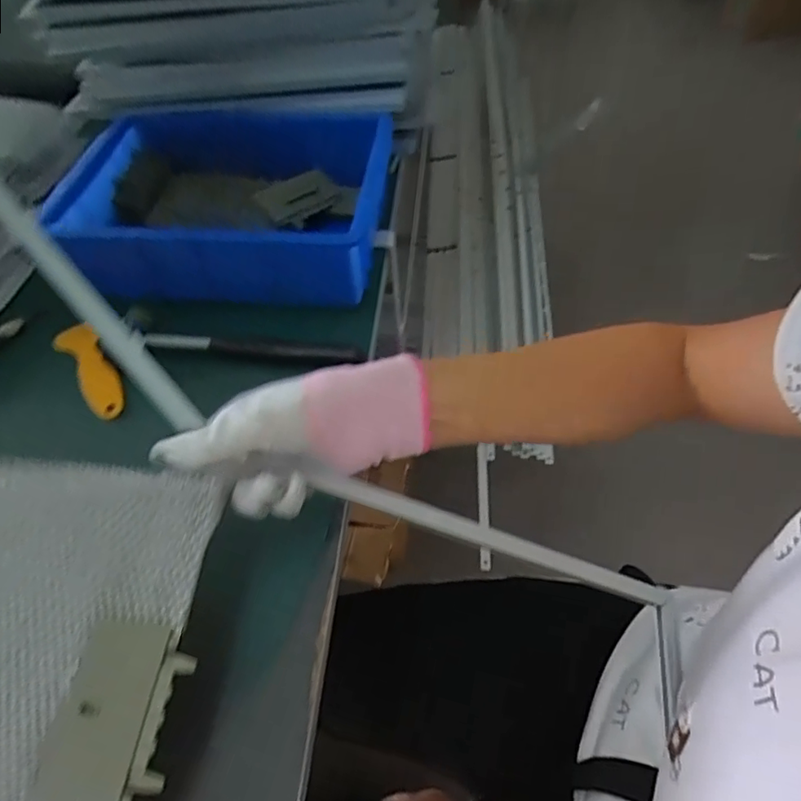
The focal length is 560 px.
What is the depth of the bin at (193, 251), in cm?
57.2
